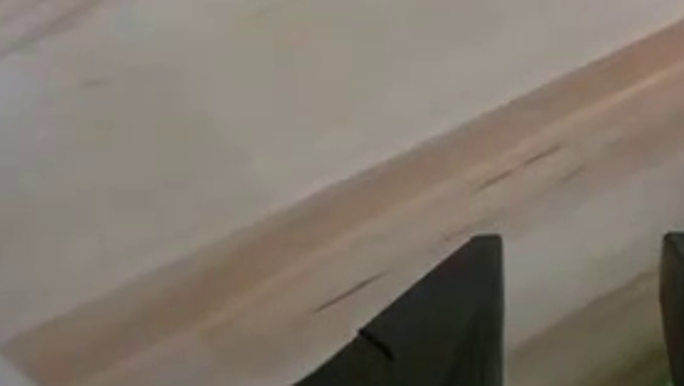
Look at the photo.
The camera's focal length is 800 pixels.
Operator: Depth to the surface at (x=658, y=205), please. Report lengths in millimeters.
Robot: 152mm
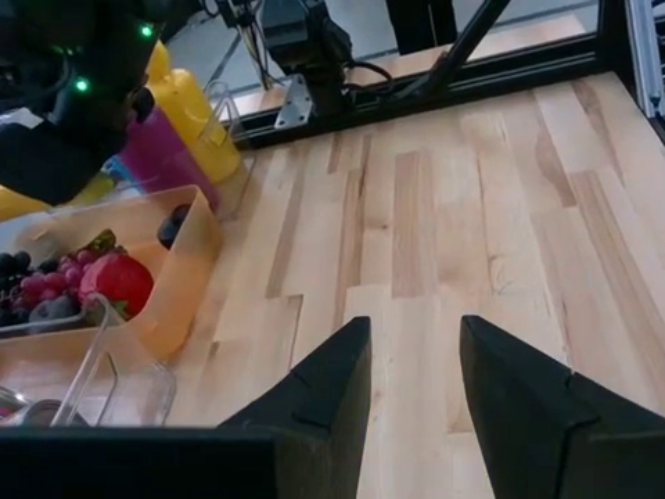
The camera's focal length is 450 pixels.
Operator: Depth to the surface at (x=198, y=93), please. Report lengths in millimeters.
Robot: 565mm
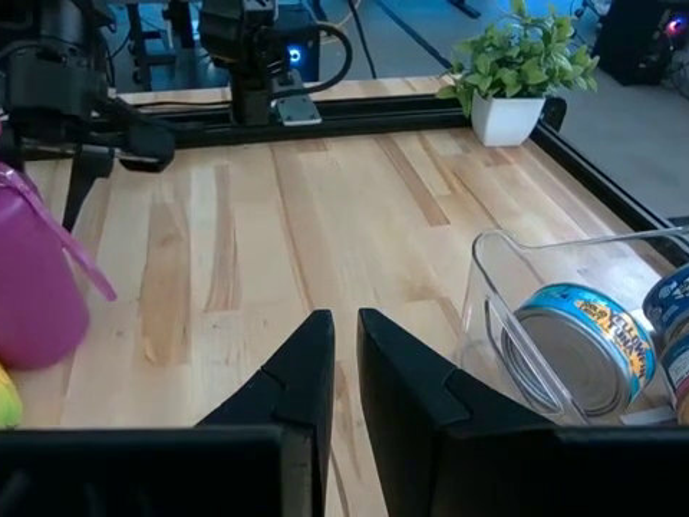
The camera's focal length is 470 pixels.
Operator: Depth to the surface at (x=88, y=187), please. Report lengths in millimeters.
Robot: 357mm
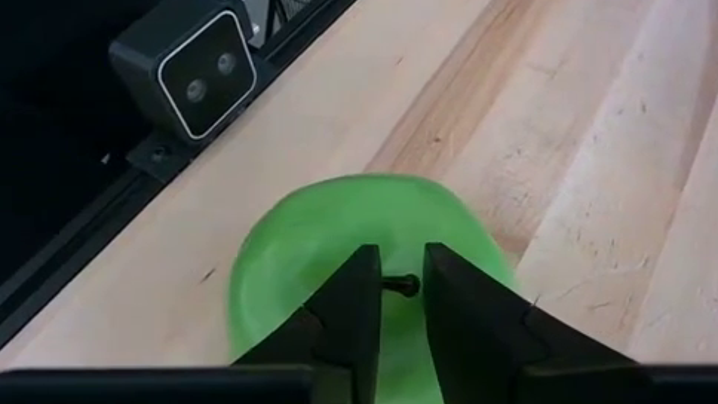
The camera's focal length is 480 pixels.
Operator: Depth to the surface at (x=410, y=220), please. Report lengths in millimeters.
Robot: 122mm
